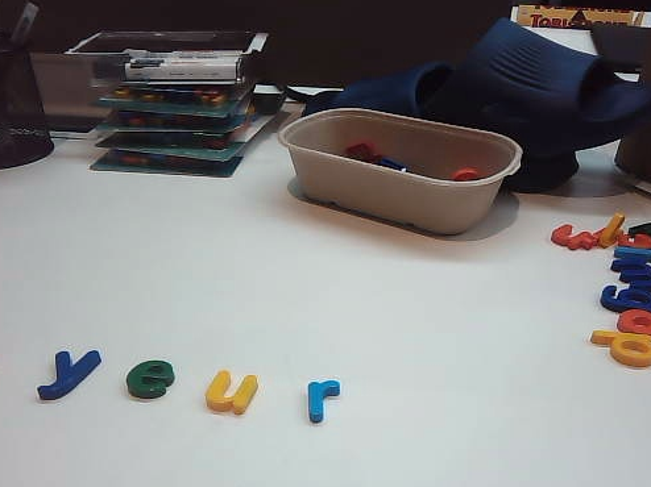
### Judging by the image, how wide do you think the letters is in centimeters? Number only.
2.4

